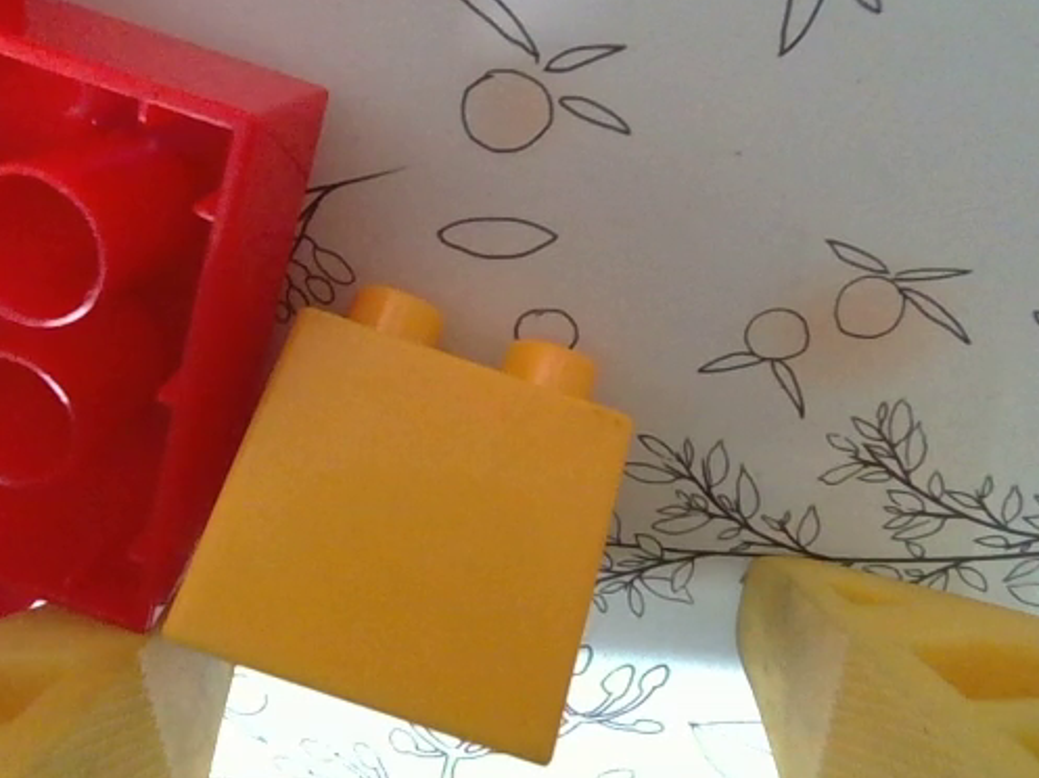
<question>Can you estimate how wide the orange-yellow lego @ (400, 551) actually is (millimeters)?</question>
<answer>32 millimeters wide.</answer>
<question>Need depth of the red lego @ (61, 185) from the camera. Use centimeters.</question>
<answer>Estimated at 6 centimeters.</answer>
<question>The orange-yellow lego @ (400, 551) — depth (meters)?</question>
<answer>0.07 meters, roughly.</answer>
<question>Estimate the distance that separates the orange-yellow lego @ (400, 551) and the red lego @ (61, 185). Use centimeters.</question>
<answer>Around 4 centimeters, point to point.</answer>
